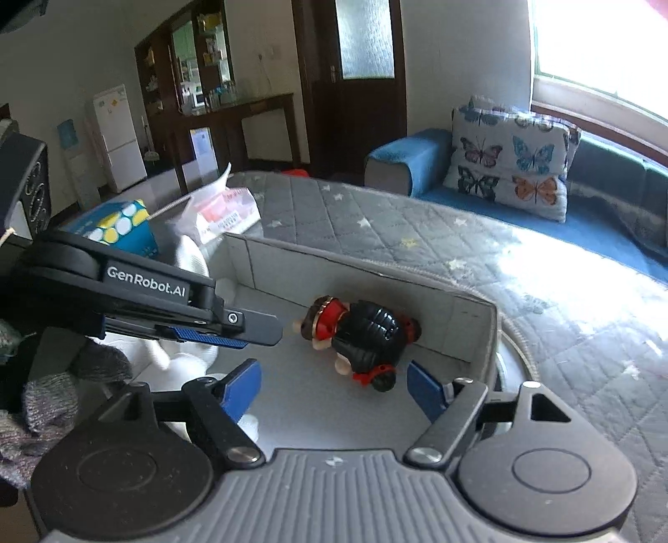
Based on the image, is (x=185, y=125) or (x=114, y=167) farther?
(x=114, y=167)

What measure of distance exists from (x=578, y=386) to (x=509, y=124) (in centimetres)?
138.2

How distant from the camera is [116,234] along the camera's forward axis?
36.0 cm

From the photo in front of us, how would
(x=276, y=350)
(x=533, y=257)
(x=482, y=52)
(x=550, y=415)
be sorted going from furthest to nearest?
(x=482, y=52)
(x=533, y=257)
(x=276, y=350)
(x=550, y=415)

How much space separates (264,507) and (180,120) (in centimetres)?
266.6

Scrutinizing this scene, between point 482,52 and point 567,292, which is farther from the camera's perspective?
point 482,52

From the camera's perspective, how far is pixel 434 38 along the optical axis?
130.4 centimetres

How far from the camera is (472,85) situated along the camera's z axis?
1367 mm

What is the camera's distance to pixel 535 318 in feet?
0.910

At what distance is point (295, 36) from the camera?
1746 mm

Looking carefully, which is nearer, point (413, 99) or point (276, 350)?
point (276, 350)

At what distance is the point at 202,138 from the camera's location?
3622 mm

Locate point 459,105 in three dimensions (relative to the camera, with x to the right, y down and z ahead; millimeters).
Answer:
(737, -1079, 1489)

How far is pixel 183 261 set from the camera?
270 millimetres

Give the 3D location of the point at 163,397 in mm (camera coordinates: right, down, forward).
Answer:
(-51, 32, 79)

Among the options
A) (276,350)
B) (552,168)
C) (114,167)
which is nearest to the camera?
(276,350)

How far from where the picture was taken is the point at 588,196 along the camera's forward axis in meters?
1.145

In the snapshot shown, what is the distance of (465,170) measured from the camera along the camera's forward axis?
1299 millimetres

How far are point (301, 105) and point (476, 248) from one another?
7.471 feet

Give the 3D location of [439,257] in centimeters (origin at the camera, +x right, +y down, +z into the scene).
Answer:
(13.3, -4.0, 37.5)

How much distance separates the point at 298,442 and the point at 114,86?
4.881 meters

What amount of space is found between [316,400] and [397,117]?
6.871ft

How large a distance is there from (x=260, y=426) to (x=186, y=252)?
0.174 metres
